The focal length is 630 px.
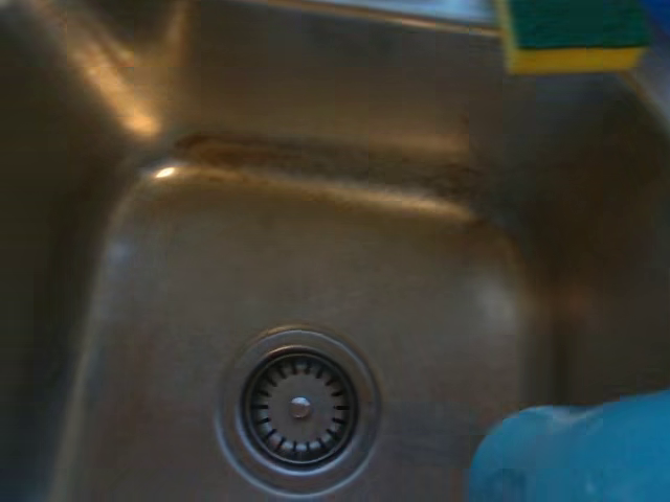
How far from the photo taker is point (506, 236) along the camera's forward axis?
0.431 meters

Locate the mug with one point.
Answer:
(576, 455)

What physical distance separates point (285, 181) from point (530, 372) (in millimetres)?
209

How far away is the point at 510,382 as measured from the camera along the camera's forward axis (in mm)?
411

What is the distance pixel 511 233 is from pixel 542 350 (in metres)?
0.081

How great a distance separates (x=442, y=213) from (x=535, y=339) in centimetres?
10.4

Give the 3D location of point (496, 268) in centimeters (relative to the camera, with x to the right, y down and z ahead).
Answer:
(10.4, 0.9, 42.9)

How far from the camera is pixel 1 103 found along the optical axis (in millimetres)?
306

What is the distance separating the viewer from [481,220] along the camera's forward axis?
434 millimetres

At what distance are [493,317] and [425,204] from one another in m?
0.090

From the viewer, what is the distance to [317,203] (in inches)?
17.27

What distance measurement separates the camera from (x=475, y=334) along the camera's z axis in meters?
0.419

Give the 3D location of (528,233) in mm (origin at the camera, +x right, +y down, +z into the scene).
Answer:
(123, -14, 422)

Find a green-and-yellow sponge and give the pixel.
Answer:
(571, 35)

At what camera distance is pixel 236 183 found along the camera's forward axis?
0.440 meters

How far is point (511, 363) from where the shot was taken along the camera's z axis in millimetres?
414
